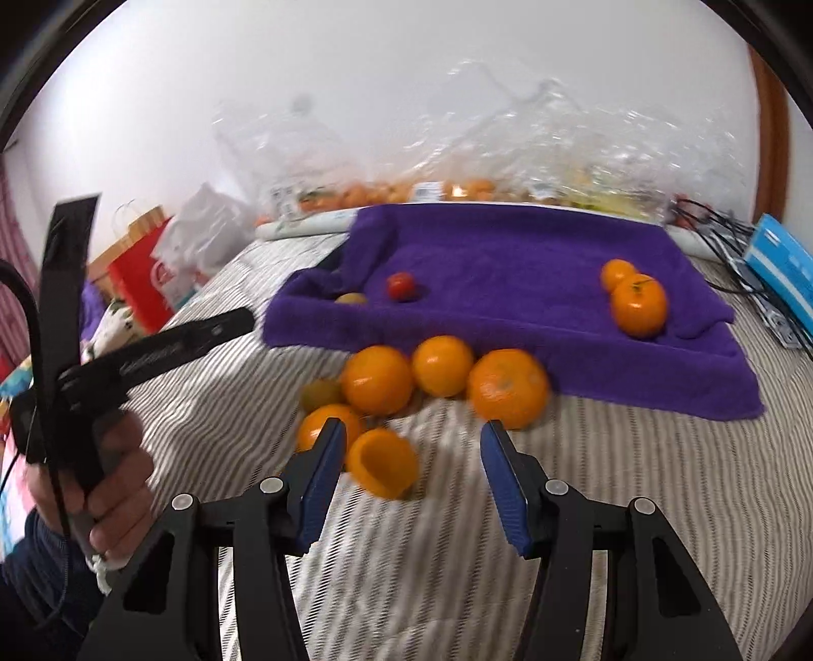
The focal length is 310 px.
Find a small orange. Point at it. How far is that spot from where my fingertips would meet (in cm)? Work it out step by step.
Where the fingertips would meet: pixel (415, 432), depth ~ 12.9 cm
Small orange: pixel (376, 377), depth ~ 16.5 cm
Ahead = object depth - fingertip depth = 16.5 - 12.9 = 3.6 cm
Right of the fingertips ~ -2.1 cm
Down from the fingertips ~ -2.0 cm
Total distance = sqrt(ahead**2 + right**2 + down**2) = sqrt(3.6**2 + (-2.1)**2 + (-2.0)**2) = 4.6 cm
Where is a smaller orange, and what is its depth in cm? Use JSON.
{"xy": [616, 269], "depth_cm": 20.2}
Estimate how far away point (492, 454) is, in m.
0.100
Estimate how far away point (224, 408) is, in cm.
20.3
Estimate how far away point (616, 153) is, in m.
0.283
